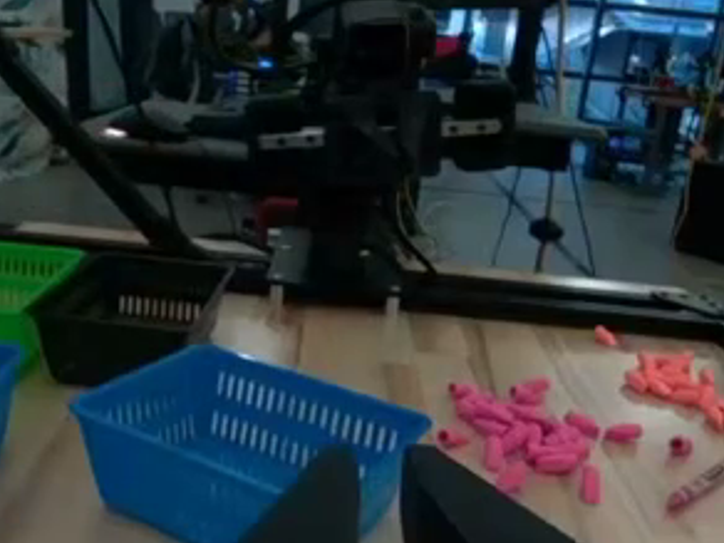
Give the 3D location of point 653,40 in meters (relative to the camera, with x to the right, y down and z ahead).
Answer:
(1.577, -1.246, 4.620)

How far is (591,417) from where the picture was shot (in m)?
0.577

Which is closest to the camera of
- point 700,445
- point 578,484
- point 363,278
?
point 578,484

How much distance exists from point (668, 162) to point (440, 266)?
426.4 centimetres

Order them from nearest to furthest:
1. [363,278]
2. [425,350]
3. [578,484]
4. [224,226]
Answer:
[578,484] → [425,350] → [363,278] → [224,226]

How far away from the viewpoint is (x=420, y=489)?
0.299ft

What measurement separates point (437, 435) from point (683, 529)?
15.0 cm

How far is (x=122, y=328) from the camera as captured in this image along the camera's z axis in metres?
0.502

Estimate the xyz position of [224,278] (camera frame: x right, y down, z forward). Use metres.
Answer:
(-0.107, 0.006, 0.622)

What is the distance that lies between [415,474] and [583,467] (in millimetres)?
439

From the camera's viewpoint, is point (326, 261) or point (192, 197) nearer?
point (326, 261)

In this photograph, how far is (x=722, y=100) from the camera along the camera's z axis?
4.550 meters

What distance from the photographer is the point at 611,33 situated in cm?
468.7

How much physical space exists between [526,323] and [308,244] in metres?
0.217

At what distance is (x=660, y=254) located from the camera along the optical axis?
4136 millimetres

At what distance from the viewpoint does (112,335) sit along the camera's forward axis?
504 millimetres

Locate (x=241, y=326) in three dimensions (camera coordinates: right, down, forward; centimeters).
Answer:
(-10.1, 4.6, 66.8)

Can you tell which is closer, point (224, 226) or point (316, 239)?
point (316, 239)

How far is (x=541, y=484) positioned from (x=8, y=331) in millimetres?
342

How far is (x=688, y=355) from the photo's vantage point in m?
0.712

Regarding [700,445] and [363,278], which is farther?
[363,278]

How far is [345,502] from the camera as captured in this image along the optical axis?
0.279 ft

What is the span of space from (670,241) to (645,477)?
4.276 m
